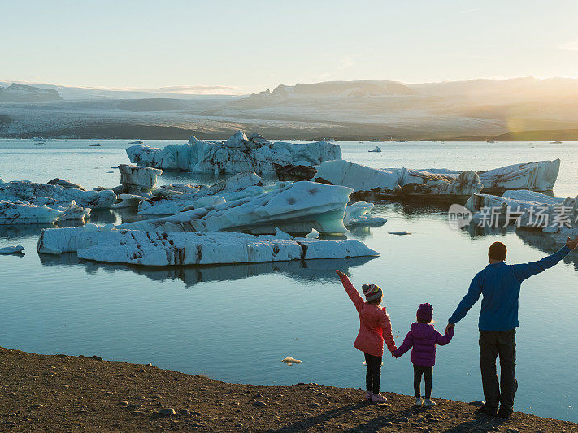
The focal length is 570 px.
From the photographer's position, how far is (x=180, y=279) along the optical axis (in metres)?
13.1

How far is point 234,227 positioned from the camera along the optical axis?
18.3 m

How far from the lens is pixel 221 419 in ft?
16.5

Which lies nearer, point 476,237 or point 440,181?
point 476,237

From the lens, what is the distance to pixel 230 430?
4760 mm

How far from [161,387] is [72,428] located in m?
1.40

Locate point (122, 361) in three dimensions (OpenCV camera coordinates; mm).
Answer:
(-2111, 1844, 7317)

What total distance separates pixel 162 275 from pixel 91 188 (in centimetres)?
2113

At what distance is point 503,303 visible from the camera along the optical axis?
501 cm

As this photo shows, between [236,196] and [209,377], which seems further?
[236,196]

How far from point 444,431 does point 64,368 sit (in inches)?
166

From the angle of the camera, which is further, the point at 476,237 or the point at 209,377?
the point at 476,237

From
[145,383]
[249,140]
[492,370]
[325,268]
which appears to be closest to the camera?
[492,370]

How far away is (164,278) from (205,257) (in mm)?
1481

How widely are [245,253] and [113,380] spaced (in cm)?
833

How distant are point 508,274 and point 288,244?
397 inches

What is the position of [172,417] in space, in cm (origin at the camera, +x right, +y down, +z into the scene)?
(-101, 176, 503)

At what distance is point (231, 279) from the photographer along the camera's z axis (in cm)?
1302

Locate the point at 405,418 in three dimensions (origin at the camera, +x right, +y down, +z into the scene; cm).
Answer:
(104, 180, 508)

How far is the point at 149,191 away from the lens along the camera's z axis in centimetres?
3362

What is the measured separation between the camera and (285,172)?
141ft

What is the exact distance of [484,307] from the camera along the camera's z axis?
16.7 feet

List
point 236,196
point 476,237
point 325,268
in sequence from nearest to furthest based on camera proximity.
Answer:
point 325,268, point 476,237, point 236,196
